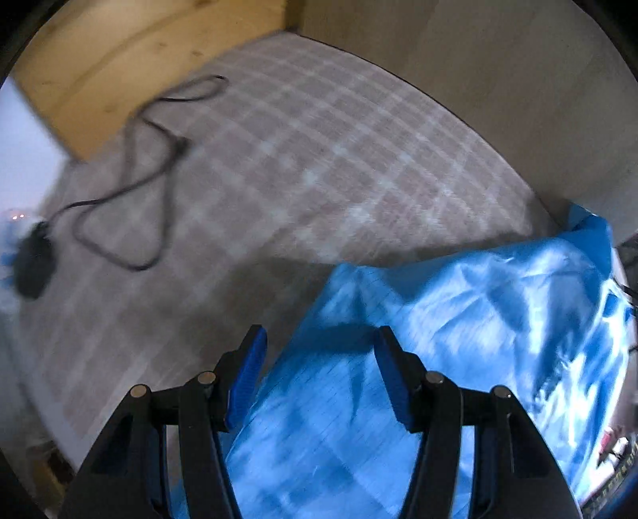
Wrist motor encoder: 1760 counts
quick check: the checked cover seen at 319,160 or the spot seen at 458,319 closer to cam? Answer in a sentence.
Pretty sure it's the spot seen at 458,319.
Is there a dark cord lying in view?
Yes, a dark cord lies in loose loops.
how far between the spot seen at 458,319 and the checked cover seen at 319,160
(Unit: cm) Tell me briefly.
Estimated: 16.0 centimetres.
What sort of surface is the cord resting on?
A greyish checked fabric surface
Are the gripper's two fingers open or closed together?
Open, spread apart
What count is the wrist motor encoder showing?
1760 counts
